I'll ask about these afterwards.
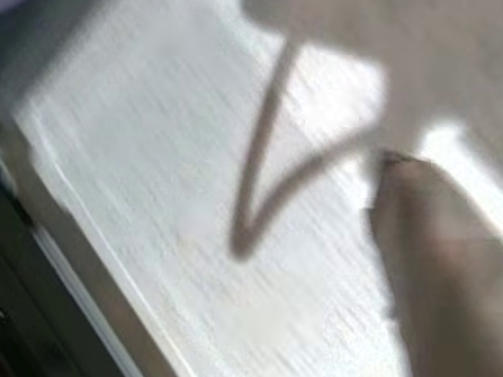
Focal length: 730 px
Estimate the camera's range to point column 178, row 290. 30.0 centimeters
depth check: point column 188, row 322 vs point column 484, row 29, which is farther point column 188, row 322
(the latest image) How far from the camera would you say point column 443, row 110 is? 23.2 centimeters
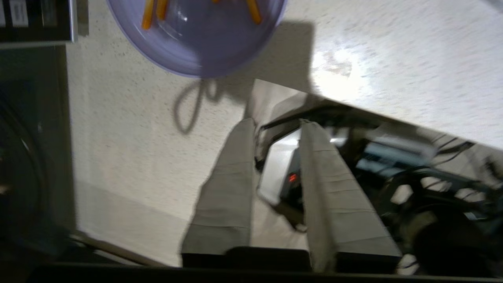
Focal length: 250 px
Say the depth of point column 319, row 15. 28.0 centimeters
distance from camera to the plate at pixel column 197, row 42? 30.0 centimeters
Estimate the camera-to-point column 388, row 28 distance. 27.5 centimeters
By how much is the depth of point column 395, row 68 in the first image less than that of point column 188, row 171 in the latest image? 12.9 centimeters
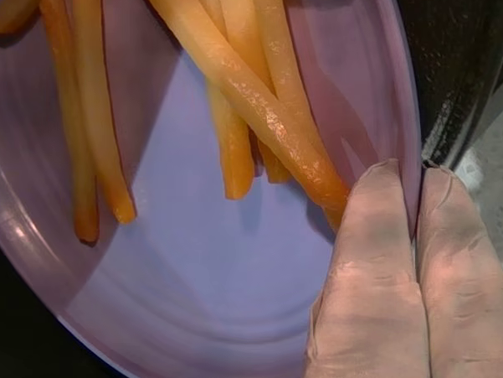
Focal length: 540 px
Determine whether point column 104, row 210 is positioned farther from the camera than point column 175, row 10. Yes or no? yes
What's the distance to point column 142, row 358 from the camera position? 20.2 centimeters
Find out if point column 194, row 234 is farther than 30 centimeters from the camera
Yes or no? no
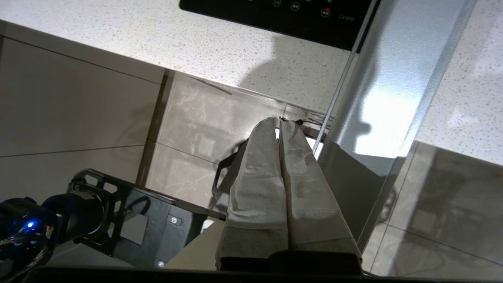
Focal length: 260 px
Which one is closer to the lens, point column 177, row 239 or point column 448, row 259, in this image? point column 177, row 239
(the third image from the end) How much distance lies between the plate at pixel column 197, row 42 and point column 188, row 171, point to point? 17.3 centimeters
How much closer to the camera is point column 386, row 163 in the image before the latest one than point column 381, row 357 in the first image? 15.1 centimeters
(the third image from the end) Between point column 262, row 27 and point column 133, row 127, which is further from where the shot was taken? point column 133, row 127
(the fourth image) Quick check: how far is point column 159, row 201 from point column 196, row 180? 87.6 centimeters
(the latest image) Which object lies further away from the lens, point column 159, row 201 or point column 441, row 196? point column 441, row 196
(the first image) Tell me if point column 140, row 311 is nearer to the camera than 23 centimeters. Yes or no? no
